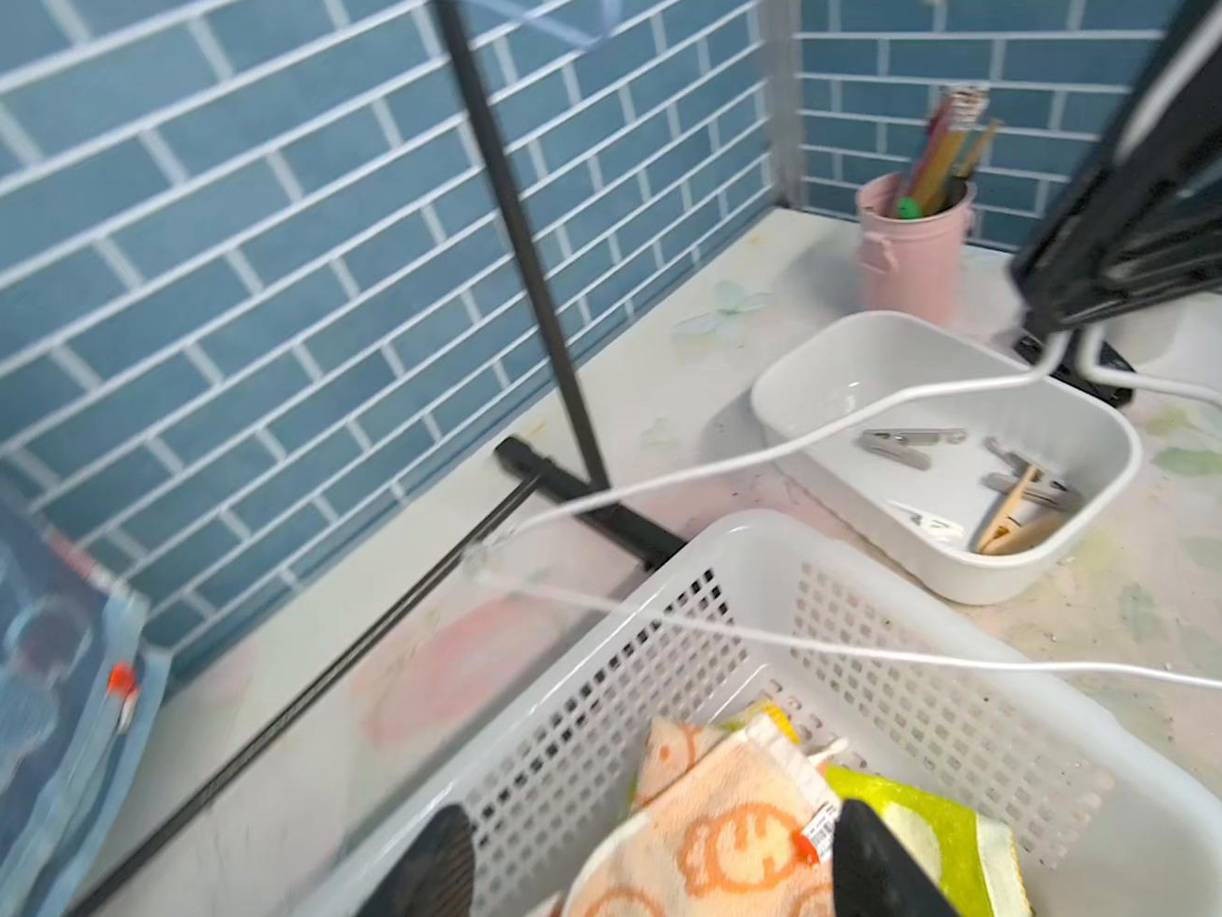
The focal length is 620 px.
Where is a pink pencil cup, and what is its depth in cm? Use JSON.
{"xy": [908, 259], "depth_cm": 54.7}
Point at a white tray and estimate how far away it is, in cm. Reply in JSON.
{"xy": [877, 352], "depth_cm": 54.0}
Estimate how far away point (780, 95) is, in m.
0.779
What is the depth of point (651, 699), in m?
0.334
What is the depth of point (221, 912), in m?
0.384
